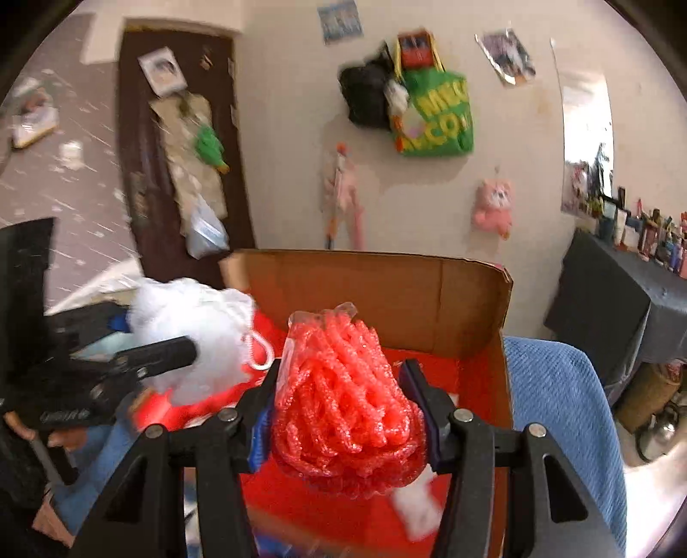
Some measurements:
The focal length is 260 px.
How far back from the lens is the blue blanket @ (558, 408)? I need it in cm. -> Approximately 21cm.
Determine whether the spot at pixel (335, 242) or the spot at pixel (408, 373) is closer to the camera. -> The spot at pixel (408, 373).
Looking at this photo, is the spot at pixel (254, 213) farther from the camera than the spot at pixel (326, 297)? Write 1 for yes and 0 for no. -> 1
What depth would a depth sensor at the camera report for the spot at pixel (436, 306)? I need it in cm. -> Approximately 30cm.
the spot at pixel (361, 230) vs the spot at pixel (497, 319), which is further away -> The spot at pixel (361, 230).
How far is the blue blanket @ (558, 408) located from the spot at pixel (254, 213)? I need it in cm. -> Approximately 172cm.
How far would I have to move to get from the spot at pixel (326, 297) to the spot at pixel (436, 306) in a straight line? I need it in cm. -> Approximately 14cm.
